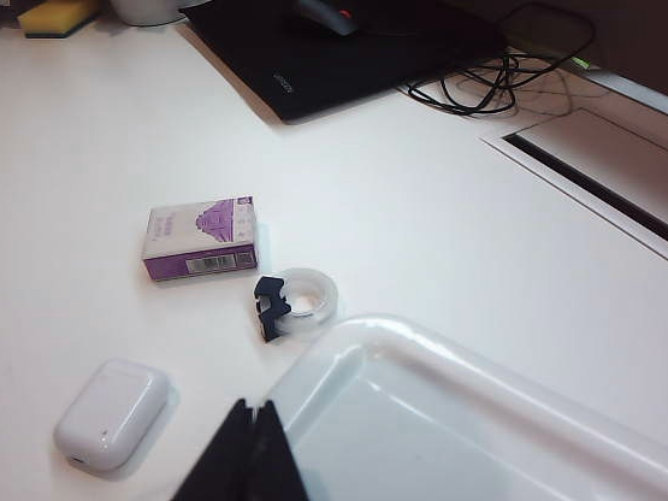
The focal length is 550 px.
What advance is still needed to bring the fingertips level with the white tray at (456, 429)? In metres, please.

Estimated 0.112 m.

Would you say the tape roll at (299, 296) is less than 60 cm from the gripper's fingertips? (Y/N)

Y

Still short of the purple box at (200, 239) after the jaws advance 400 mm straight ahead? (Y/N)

N

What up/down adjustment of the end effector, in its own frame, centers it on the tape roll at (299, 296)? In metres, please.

The gripper's vertical error to the tape roll at (299, 296), expressed in its own frame, is 0.142 m down.

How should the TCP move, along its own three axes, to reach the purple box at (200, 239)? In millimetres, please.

In the end effector's own frame, reaching the purple box at (200, 239) takes a move of 67 mm to the left, 124 mm down and 236 mm forward.

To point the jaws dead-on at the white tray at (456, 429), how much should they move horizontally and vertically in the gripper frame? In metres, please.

You'd move 0.079 m to the right and 0.148 m down.

